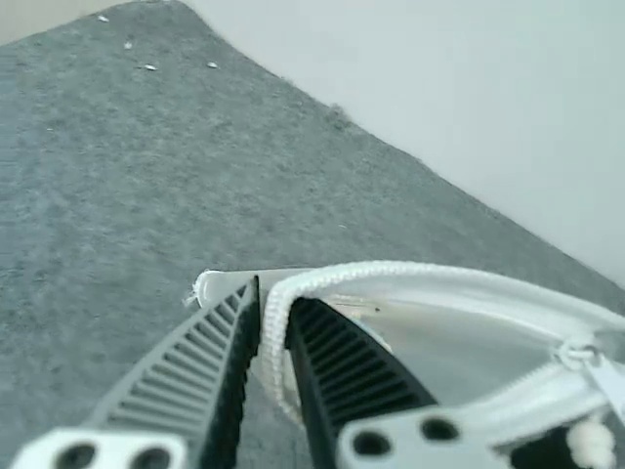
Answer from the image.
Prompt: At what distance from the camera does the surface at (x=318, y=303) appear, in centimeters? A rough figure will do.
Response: approx. 12 centimeters

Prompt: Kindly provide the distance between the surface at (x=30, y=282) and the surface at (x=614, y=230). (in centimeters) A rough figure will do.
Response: approx. 46 centimeters

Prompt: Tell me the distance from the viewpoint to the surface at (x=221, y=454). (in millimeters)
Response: approx. 87 millimeters

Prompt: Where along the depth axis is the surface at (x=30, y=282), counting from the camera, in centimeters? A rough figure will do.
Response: approx. 29 centimeters

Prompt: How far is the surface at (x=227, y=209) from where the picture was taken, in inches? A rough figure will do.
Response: approx. 14 inches

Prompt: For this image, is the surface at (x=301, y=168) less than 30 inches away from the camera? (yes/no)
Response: yes

